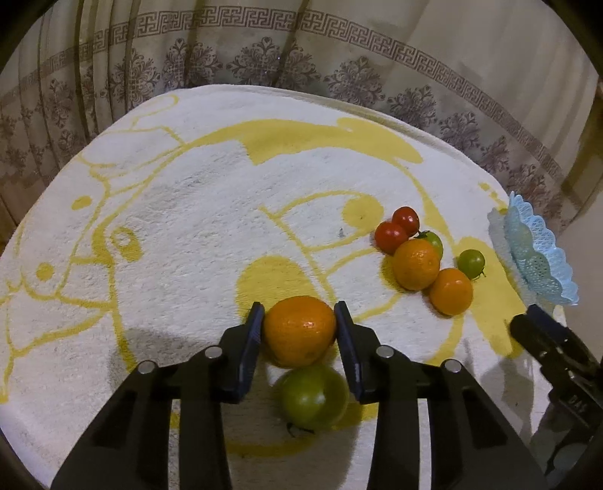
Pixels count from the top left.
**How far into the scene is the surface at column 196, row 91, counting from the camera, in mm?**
302 mm

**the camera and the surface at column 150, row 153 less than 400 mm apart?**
yep

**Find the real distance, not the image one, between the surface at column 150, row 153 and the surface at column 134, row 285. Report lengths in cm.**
15.1 cm

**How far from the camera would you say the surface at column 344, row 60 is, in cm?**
35.0 cm

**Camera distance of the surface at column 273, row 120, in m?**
0.267 m

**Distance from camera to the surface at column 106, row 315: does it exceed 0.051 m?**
yep

